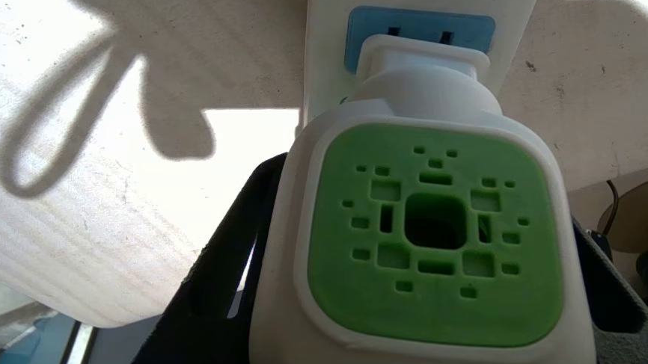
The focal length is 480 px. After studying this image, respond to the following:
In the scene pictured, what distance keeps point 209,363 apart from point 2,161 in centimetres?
20.2

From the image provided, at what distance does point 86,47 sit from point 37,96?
0.123 feet

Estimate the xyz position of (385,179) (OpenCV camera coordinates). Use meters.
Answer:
(0.010, -0.001, 0.081)

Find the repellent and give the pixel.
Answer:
[429, 253]

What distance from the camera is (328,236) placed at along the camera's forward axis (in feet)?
0.252

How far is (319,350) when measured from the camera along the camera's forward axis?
0.069 m

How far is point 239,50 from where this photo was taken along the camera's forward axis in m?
0.179

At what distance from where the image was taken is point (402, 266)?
7.5 cm

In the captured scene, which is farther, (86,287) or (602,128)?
(86,287)

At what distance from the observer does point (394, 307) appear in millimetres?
70

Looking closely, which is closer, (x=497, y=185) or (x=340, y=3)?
(x=497, y=185)

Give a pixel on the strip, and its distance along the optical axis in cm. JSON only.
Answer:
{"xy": [325, 36], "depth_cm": 14.5}

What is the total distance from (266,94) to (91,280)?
18.2 cm

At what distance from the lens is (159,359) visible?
77 millimetres

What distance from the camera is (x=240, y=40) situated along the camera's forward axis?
0.579ft

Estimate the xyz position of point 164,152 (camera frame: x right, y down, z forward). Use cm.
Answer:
(-7.1, -1.3, 22.1)

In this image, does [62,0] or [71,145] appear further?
[71,145]

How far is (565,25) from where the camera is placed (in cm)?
16.4

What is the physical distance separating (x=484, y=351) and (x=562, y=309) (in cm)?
1.4
